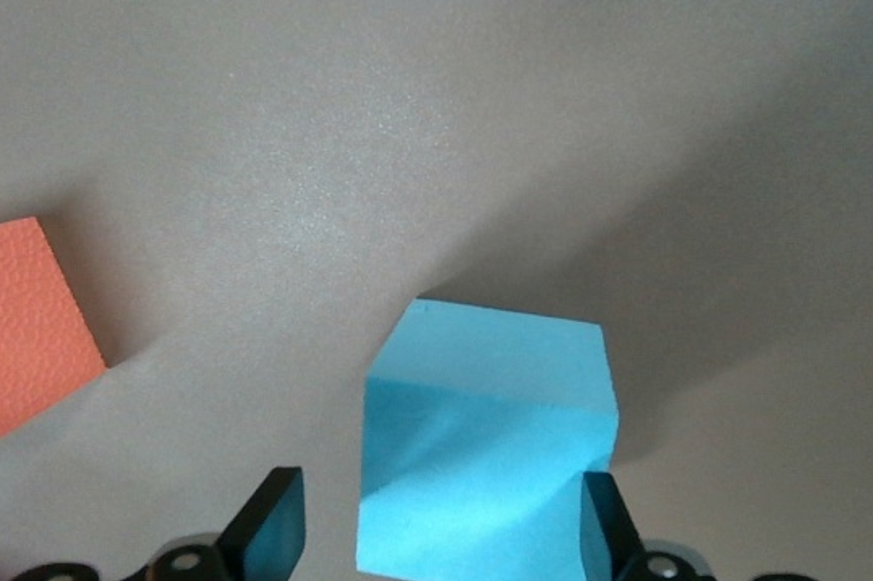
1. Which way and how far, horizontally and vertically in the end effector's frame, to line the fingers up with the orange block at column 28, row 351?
Left by 0.134 meters; up by 0.036 meters.
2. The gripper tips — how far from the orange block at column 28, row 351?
0.143 meters.
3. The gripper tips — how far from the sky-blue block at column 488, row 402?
0.039 meters.
